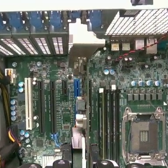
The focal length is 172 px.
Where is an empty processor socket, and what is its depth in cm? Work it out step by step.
Position in the image: (144, 137)
Endpoints: (144, 121), (144, 153)
Size in pixels = 153 - 121 = 32 px
Physical size: about 5.7 cm
Depth = focal length * physical size / size in pixels = 172 * 5.7 / 32 = 30.6 cm
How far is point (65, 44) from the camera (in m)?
0.23
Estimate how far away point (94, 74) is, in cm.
29.9
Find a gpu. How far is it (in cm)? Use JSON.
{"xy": [78, 141], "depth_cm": 14.1}
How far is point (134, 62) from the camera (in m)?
0.30
